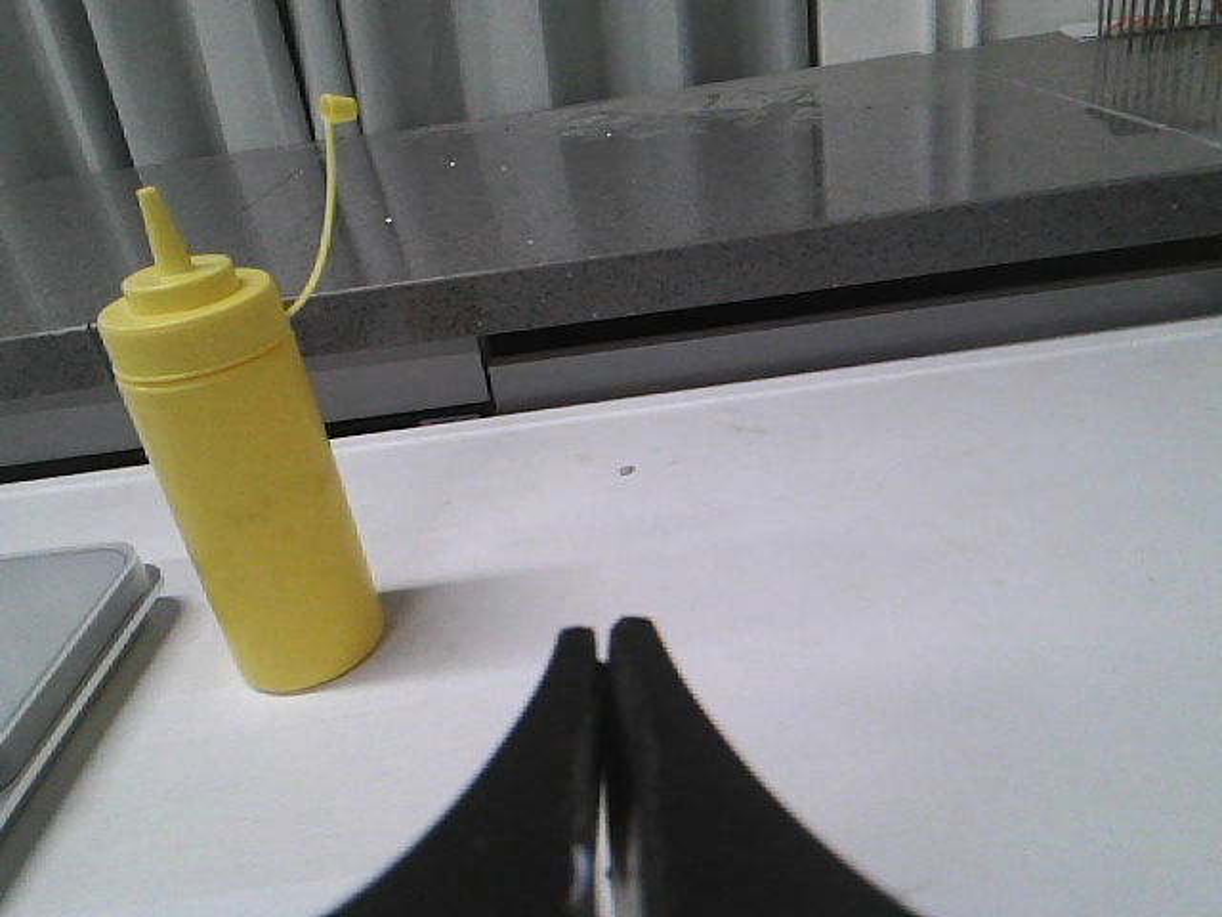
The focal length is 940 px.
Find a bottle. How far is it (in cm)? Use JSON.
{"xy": [201, 342], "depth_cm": 30.9}
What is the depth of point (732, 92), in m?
0.989
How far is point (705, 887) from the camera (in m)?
0.063
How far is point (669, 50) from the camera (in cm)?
108.3
